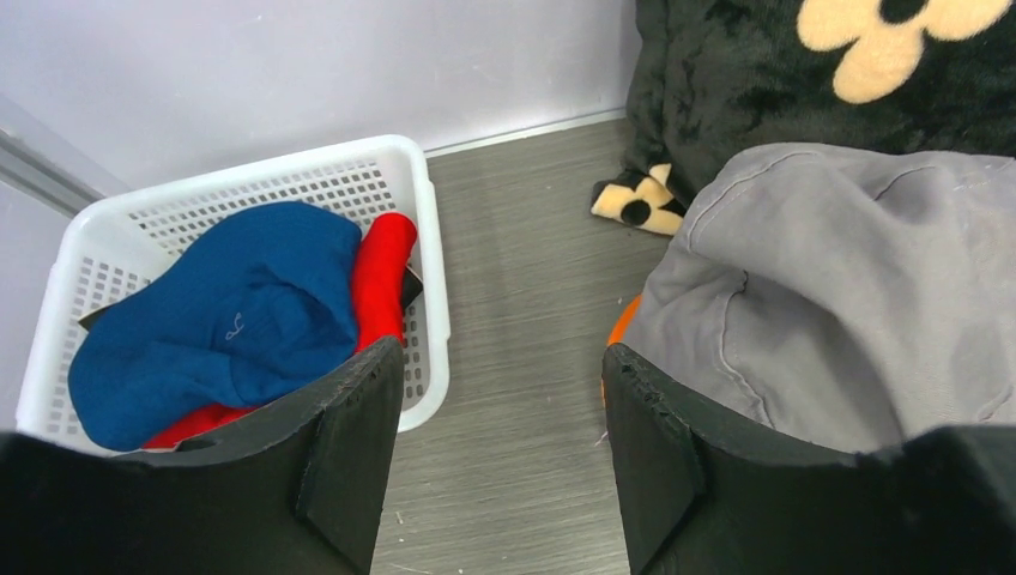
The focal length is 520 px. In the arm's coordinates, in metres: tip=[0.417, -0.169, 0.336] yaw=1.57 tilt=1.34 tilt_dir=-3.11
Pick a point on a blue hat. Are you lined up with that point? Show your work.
Blue hat: pixel (237, 328)
Going straight down, the gripper lands at: (554, 483)
Gap right in the image ≈ -0.286 m
Gap up in the image ≈ 0.135 m
Image right, in the arm's axes = (cos(yaw), sin(yaw)) = (cos(1.57), sin(1.57)) = (0.001, 1.000)
Image up, in the arm's axes = (-sin(yaw), cos(yaw)) = (-1.000, 0.001)
Move = gap right · image right + gap up · image up = -0.286 · (0.001, 1.000) + 0.135 · (-1.000, 0.001) = (-0.135, -0.286) m
Target = tip + move = (0.417, -0.169) + (-0.135, -0.286) = (0.282, -0.455) m
Distance to move = √((-0.135)² + (-0.286)²) = 0.316 m
Lined up (within 0.02 m)? 0.316 ≥ 0.02, so no
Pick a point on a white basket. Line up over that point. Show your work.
White basket: pixel (361, 179)
Going straight down, the gripper lands at: (554, 483)
Gap right in the image ≈ -0.167 m
Gap up in the image ≈ 0.266 m
Image right, in the arm's axes = (cos(yaw), sin(yaw)) = (cos(1.57), sin(1.57)) = (0.001, 1.000)
Image up, in the arm's axes = (-sin(yaw), cos(yaw)) = (-1.000, 0.001)
Move = gap right · image right + gap up · image up = -0.167 · (0.001, 1.000) + 0.266 · (-1.000, 0.001) = (-0.266, -0.167) m
Target = tip + move = (0.417, -0.169) + (-0.266, -0.167) = (0.151, -0.336) m
Distance to move = √((-0.266)² + (-0.167)²) = 0.314 m
Lined up to begin with (within 0.02 m)? 0.314 ≥ 0.02, so no
